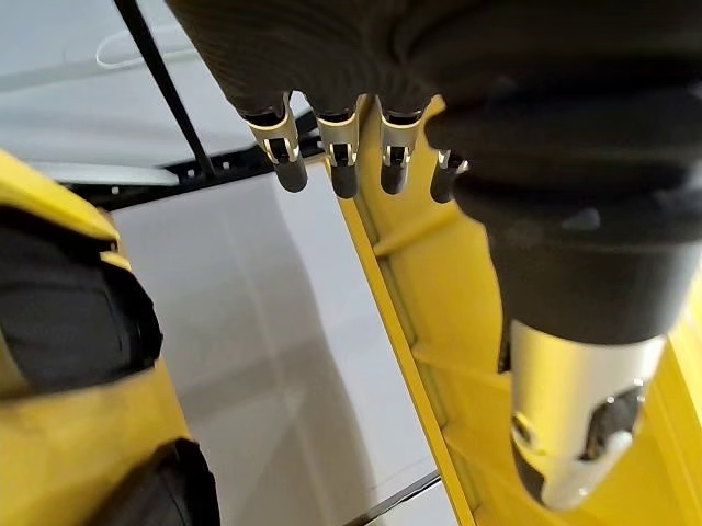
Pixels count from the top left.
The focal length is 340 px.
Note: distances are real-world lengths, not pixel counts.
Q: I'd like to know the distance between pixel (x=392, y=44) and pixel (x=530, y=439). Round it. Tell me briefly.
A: About 8 centimeters apart.
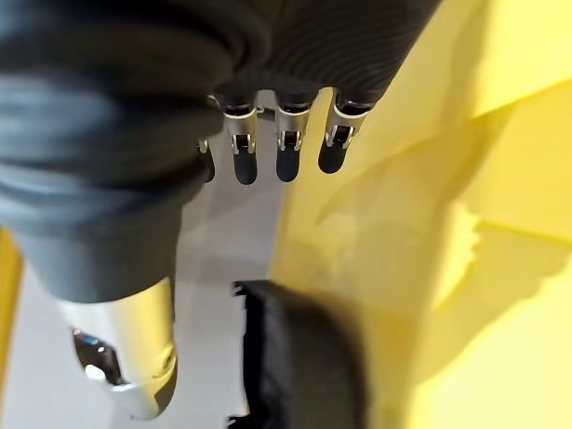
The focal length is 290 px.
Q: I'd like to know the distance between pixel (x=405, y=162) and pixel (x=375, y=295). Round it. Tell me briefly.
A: About 8 centimeters apart.
